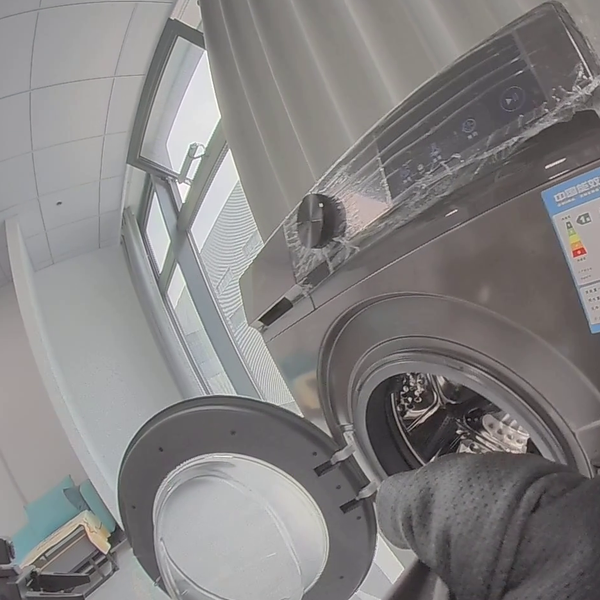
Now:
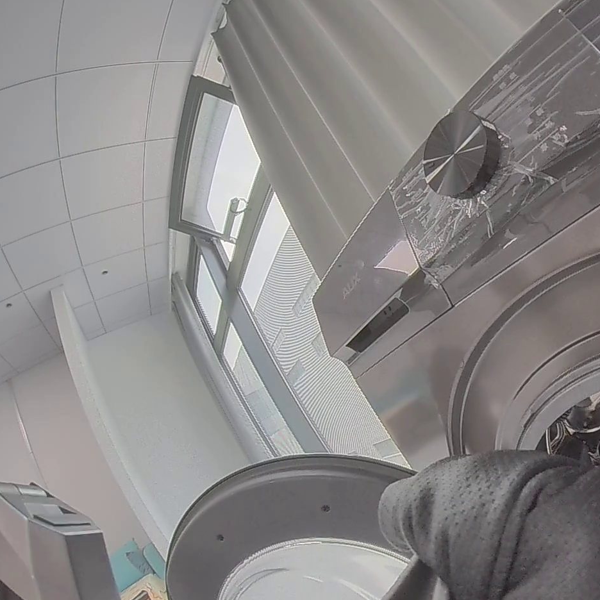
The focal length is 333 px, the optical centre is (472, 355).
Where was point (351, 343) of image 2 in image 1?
[261, 319]
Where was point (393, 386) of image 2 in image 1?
[287, 355]
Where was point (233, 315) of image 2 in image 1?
[180, 255]
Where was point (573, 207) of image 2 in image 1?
[371, 267]
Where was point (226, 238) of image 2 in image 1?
[182, 179]
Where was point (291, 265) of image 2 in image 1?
[238, 214]
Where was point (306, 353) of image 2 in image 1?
hidden
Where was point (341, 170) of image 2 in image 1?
[291, 142]
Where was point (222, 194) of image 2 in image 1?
[183, 136]
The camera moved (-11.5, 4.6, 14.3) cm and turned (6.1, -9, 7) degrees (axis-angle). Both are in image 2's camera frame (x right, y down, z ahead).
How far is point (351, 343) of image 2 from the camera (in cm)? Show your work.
In image 1: (261, 319)
Lens distortion: too large to triangulate
Depth ≈ 36.2 cm
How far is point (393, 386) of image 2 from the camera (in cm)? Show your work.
In image 1: (287, 355)
Lens distortion: too large to triangulate
Depth ≈ 36.2 cm
